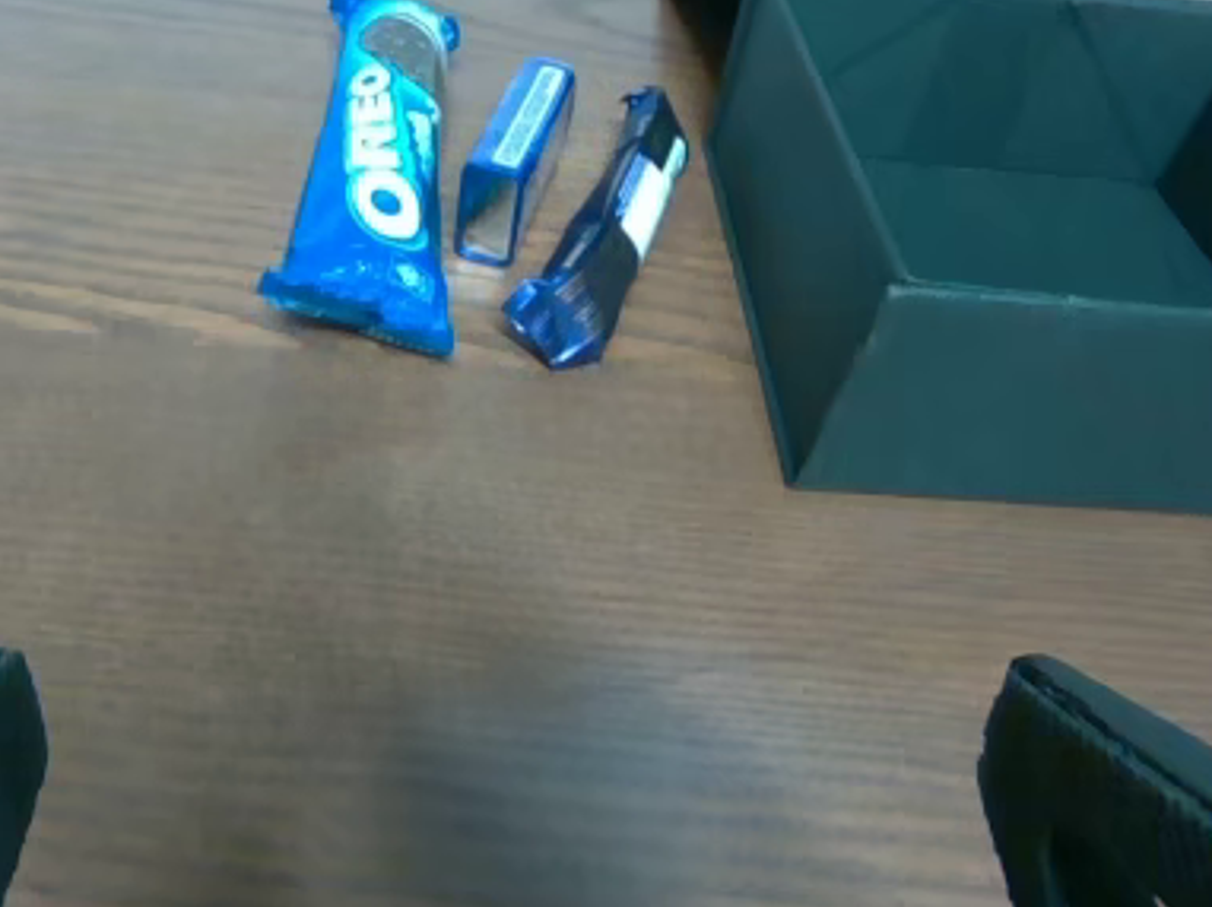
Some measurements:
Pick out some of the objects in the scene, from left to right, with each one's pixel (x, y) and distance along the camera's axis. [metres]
1. small blue box: [512, 163], 0.334 m
2. dark blue snack bar: [569, 315], 0.318 m

